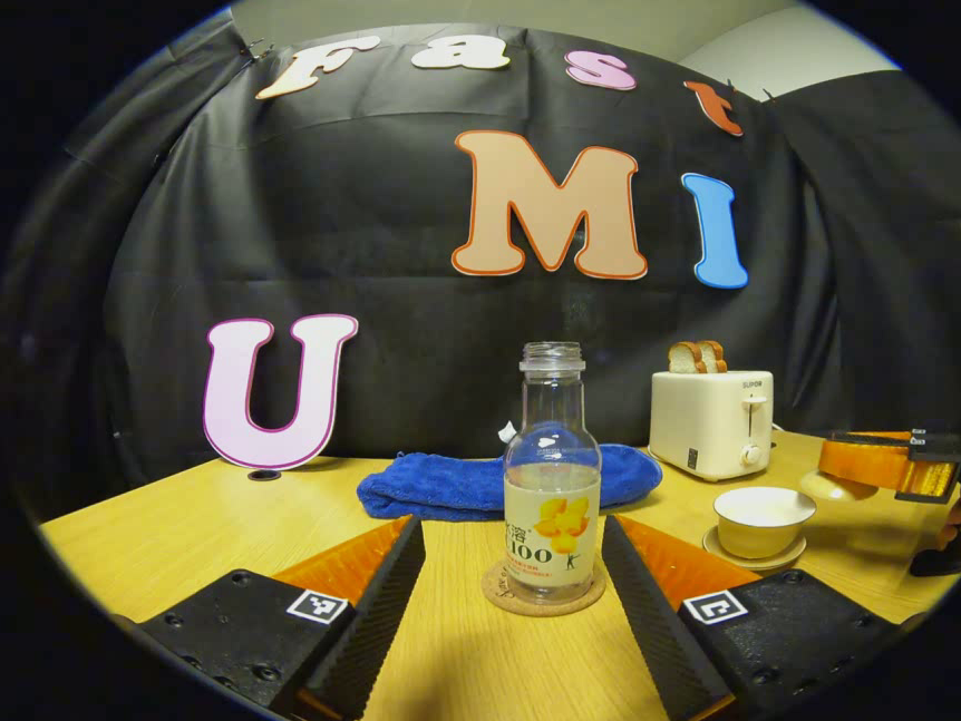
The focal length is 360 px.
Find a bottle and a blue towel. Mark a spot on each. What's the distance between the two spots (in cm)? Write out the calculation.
Bottle: at (553, 449), depth: about 18.4 cm
Blue towel: at (444, 488), depth: about 34.9 cm
Gap in the image plane: about 13.4 cm
Depth gap = 34.9 - 18.4 = 16.5 cm
Total distance = sqrt(gap in the image plane^2 + depth gap^2) = sqrt(13.4^2 + 16.5^2) = 21.3 cm
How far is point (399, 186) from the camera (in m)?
0.513
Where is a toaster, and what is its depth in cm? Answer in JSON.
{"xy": [711, 408], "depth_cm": 39.7}
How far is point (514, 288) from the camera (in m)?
0.568
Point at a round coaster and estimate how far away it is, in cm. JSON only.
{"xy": [494, 581], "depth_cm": 21.0}
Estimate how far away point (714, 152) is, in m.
0.638
